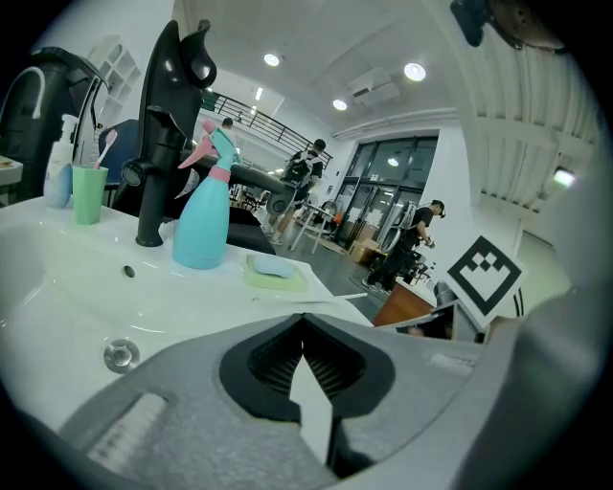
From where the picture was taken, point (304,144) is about 4.9 m away.
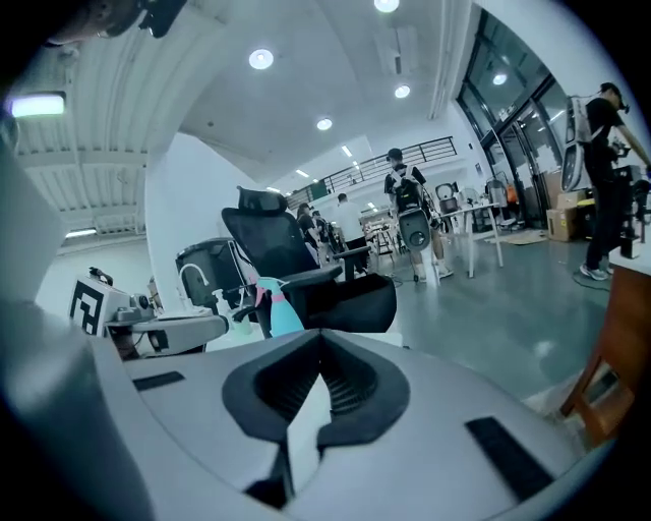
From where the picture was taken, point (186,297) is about 0.9 m away.
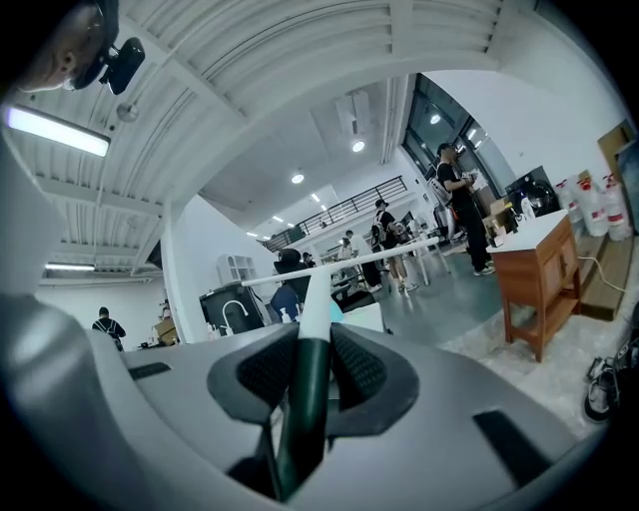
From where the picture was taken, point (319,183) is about 6.3 m away.
